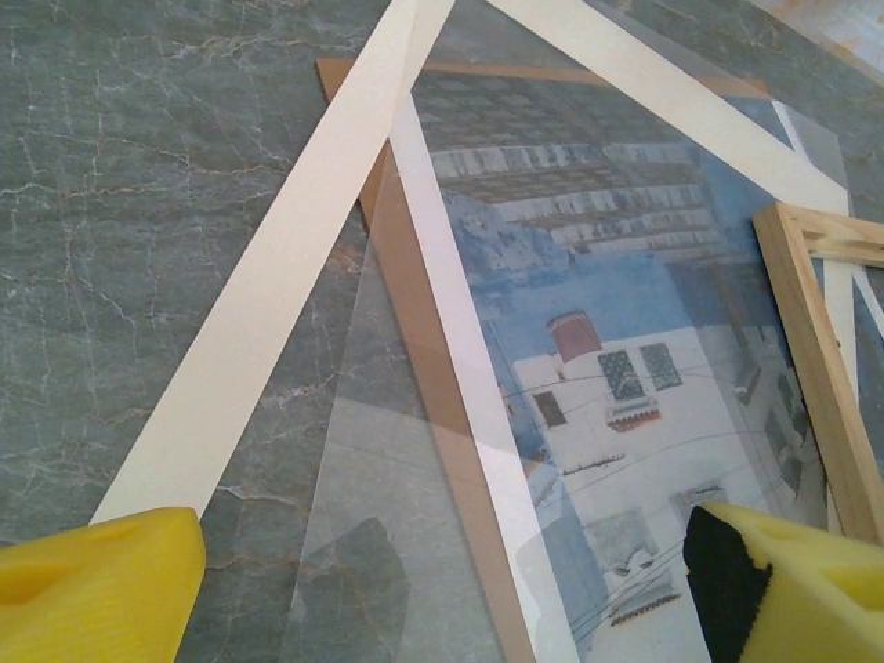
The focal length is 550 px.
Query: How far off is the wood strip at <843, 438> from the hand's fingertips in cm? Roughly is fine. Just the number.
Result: 25
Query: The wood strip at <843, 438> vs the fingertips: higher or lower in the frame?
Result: higher
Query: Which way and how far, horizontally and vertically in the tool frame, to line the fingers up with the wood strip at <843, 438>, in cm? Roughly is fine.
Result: right: 19, then down: 8
